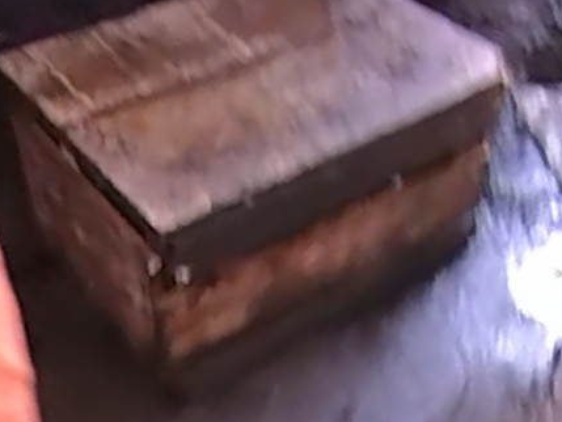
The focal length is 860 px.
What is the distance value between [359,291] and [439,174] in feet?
0.607

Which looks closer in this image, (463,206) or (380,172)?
(380,172)

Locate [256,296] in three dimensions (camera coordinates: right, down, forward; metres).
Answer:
(-0.029, 0.102, 1.039)

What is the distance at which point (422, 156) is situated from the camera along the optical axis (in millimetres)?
1065

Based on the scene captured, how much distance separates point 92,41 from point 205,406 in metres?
0.484

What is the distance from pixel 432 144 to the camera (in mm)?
1066

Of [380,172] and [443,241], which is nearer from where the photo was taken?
[380,172]

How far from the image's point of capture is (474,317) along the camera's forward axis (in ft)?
3.924

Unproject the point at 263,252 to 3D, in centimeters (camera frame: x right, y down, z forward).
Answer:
(-1.9, 4.8, 100.4)

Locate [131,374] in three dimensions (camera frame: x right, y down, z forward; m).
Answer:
(-0.180, 0.197, 1.071)

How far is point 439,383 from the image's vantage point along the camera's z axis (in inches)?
44.29

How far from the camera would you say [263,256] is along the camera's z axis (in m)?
1.011

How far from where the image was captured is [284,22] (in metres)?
1.184

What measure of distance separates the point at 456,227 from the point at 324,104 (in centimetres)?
31.4

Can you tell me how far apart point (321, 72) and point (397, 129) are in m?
0.147

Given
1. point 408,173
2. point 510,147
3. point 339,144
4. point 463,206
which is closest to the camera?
point 339,144

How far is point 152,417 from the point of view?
1.048 meters

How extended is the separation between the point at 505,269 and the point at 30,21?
1325 millimetres

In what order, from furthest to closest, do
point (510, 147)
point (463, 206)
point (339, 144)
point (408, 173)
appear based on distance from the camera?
point (510, 147) → point (463, 206) → point (408, 173) → point (339, 144)

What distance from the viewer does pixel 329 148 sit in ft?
3.115

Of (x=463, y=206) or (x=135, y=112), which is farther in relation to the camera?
(x=463, y=206)

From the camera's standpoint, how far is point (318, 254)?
1.058m

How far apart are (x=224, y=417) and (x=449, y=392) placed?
0.970 ft
